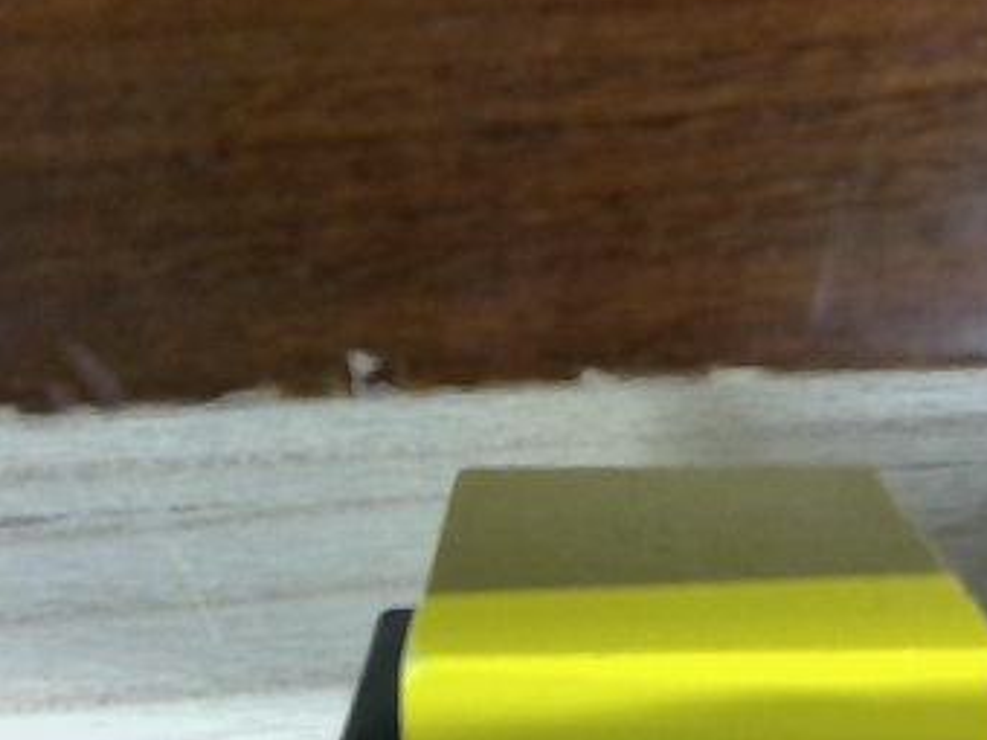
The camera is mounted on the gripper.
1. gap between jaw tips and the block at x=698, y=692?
About 5.5 centimeters.
